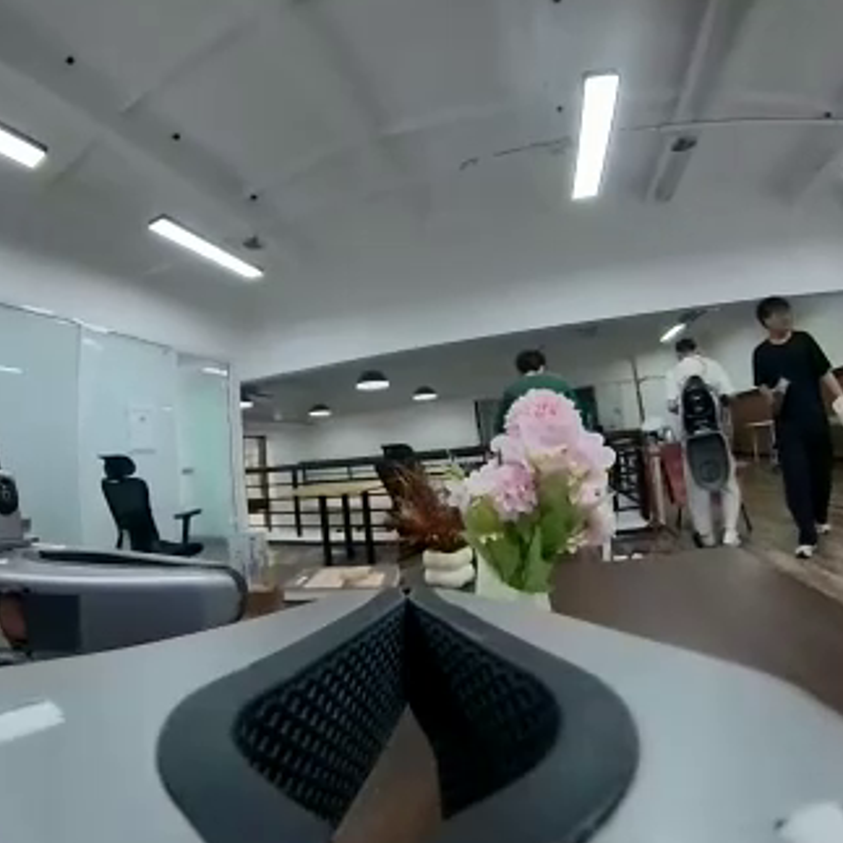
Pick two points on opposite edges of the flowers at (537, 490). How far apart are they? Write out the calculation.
True size ≈ 12.5 cm
Edge pixels: (473, 541), (602, 439)
Apparent size = √((602 − 473)² + (541 − 439)²) = 164 px
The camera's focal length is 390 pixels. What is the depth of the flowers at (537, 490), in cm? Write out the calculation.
Distance from the camera = focal length × true size ÷ apparent size = 390 × 12.5 ÷ 164 = 29.7 cm
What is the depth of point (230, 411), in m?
4.575
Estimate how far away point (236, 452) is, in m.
4.516
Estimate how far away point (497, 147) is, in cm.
321.7
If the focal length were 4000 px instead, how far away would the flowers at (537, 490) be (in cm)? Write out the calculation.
Distance from the camera = focal length × true size ÷ apparent size = 4000 × 12.5 ÷ 164 = 304.9 cm
